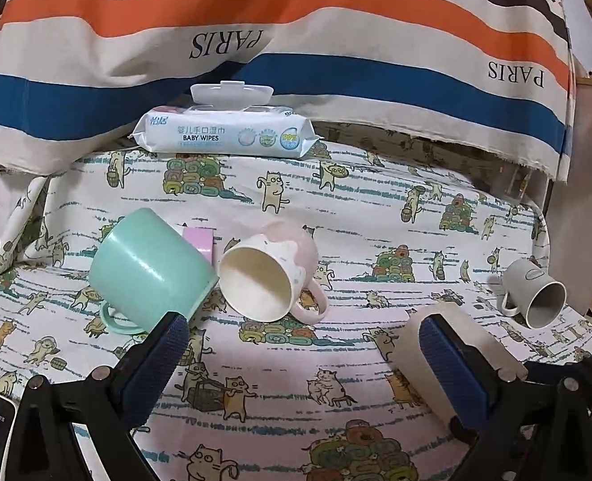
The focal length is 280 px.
[request] distance from camera to pixel (509, 154)?
(A) 6.4 centimetres
(B) 36.1 centimetres
(C) 20.2 centimetres
(D) 11.3 centimetres
[reply] (B)
[request] distance camera pixel (351, 405)
(A) 18.5 centimetres
(B) 39.0 centimetres
(C) 8.8 centimetres
(D) 82.1 centimetres
[reply] (A)
[request] Quick one: depth of pixel (464, 407)?
(A) 1.3 centimetres
(B) 2.9 centimetres
(C) 13.7 centimetres
(D) 6.3 centimetres
[reply] (D)
